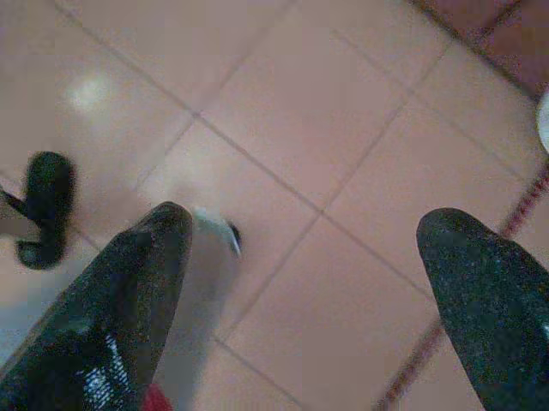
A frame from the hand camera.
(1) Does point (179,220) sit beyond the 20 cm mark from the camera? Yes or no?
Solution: no
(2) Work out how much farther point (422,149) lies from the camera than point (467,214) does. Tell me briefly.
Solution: The depth of point (422,149) exceeds that of point (467,214) by 55.1 cm.
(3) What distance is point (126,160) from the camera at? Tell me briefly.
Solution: Along the camera's viewing axis, point (126,160) is 60.8 cm out.
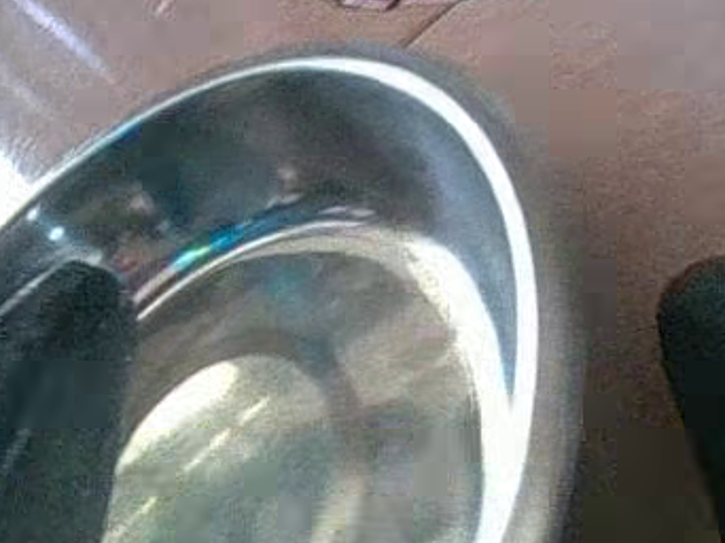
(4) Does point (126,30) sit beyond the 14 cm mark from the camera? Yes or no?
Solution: yes
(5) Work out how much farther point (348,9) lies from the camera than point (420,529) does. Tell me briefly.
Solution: The depth of point (348,9) exceeds that of point (420,529) by 9.0 cm.
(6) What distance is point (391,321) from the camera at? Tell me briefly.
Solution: Along the camera's viewing axis, point (391,321) is 13.5 cm out.
